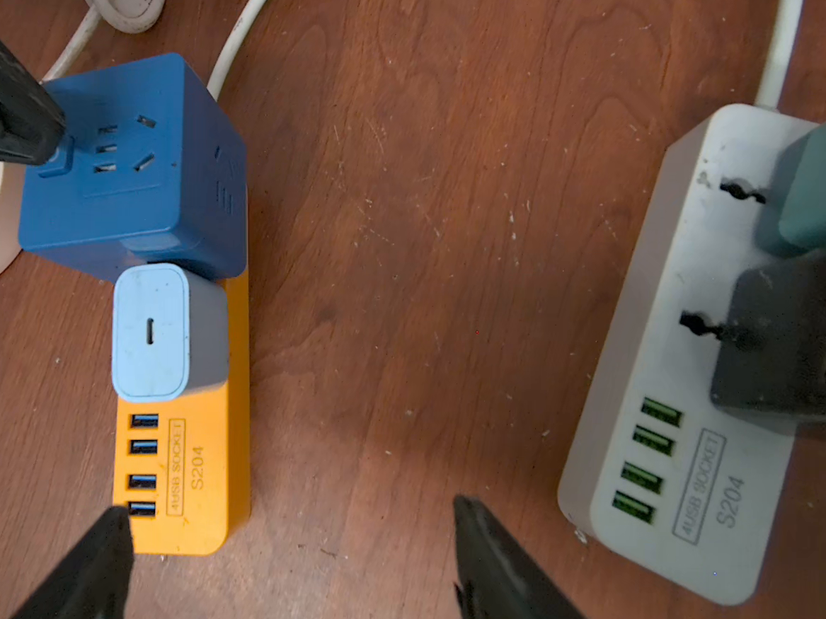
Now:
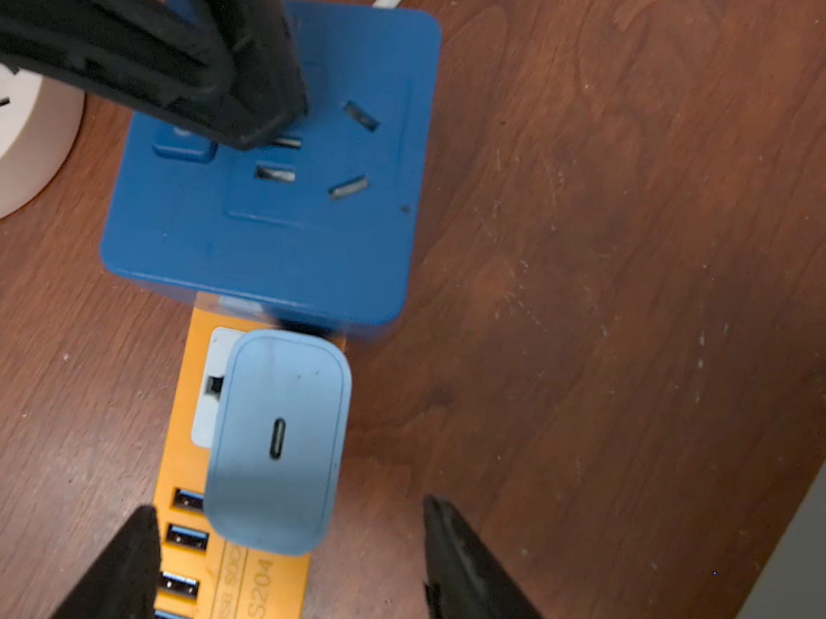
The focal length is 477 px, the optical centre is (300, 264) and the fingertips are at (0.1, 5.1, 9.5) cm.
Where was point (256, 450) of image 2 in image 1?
[138, 342]
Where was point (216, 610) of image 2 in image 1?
[170, 491]
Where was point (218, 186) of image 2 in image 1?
[75, 183]
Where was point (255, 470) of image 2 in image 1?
[139, 354]
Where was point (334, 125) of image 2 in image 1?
[132, 131]
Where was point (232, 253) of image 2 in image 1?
[87, 217]
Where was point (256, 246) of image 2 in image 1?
[99, 213]
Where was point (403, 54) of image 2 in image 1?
[161, 78]
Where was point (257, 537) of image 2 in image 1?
[148, 393]
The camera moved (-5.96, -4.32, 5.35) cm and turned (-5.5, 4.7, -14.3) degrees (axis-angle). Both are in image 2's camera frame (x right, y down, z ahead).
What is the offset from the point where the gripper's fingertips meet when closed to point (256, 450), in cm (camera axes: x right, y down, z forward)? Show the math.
In image 1: (138, 342)
Lens distortion: small
With the camera's turn undone = (138, 342) rotated by (5.5, -4.7, 14.3) degrees = (86, 250)
Disparity in y = 250 - 450 = -200 px
Pixels from centre = 250 - 264 = -14 px
Depth = (focal length · move down - pixels from centre · move ahead) / disparity = (477 · (-4.32) - (-14) · 5.35) / (-200) = (-2060.64 - (-74.9)) / (-200) = -1985.74 / (-200) = 9.9 cm
Right of the camera ≈ -0.9 cm
Down from the camera ≈ 3.6 cm
Offset = (right, down, depth) - fingertips = (-0.9, 3.6, 9.9) - (0.1, 5.1, 9.5) = (-1.0, -1.5, 0.4) cm
Is that point where the fingertips would close? maybe
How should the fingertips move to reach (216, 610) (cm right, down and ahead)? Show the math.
In image 1: (170, 491)
Lens distortion: small
With the camera's turn undone = (170, 491) rotated by (5.5, -4.7, 14.3) degrees = (86, 400)
Disparity in y = 400 - 610 = -210 px
Pixels from centre = 400 - 264 = 136 px
Depth = (focal length · move down - pixels from centre · move ahead) / disparity = (477 · (-4.32) - 136 · 5.35) / (-210) = (-2060.64 - 727.6) / (-210) = -2788.24 / (-210) = 13.3 cm
Right of the camera ≈ -2.3 cm
Down from the camera ≈ 9.1 cm
Offset = (right, down, depth) - fingertips = (-2.3, 9.1, 13.3) - (0.1, 5.1, 9.5) = (-2.4, 4.0, 3.8) cm
Is that point where the fingertips would close? no
